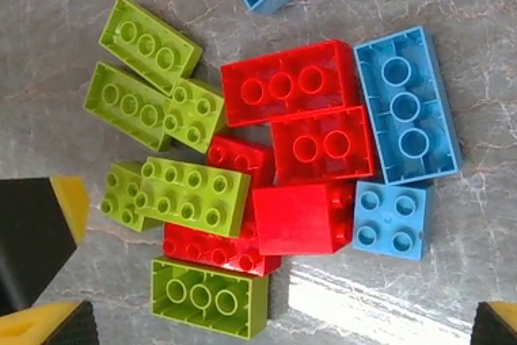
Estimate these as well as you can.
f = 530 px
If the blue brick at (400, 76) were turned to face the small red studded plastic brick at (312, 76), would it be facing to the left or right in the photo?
Left

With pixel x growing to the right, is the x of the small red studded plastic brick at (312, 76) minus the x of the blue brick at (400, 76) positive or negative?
Negative

